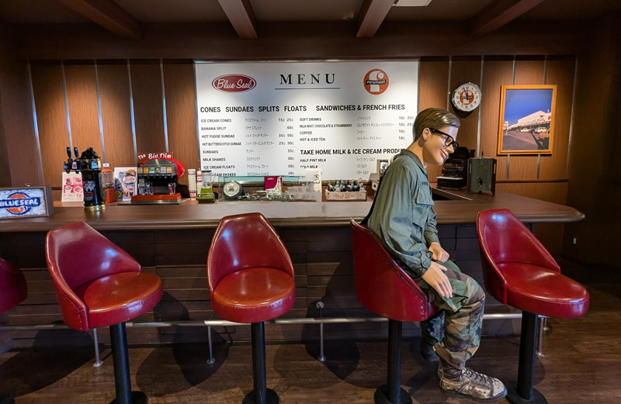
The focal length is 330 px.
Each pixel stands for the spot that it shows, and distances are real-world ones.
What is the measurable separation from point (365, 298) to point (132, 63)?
4121mm

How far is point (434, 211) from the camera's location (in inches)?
81.0

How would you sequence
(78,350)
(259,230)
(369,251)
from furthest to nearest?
(78,350), (259,230), (369,251)

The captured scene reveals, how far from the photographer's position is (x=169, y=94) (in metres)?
4.18

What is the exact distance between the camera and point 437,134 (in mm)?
1603

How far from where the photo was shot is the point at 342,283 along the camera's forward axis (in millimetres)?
2363

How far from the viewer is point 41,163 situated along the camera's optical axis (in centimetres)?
421

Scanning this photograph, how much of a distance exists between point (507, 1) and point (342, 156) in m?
2.30

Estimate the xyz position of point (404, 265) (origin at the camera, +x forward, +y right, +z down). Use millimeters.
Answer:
(1593, 450, 304)

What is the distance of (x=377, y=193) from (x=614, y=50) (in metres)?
4.15

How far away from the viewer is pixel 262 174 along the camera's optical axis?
14.3 feet

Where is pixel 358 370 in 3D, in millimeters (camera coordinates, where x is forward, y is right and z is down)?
(2133, 305, 1077)

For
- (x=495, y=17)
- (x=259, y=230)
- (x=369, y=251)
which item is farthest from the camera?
(x=495, y=17)

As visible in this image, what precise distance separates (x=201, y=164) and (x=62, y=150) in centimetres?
172

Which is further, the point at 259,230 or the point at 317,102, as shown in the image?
the point at 317,102

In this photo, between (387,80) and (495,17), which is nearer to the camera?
(495,17)

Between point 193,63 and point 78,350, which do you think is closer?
point 78,350

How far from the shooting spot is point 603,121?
3.86m

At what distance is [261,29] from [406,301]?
371 centimetres

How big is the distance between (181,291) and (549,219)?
7.99 feet

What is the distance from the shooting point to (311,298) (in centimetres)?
237

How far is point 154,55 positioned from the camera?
4.02 meters

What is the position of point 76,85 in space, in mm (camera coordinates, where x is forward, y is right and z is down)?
(4121, -2892, -1439)
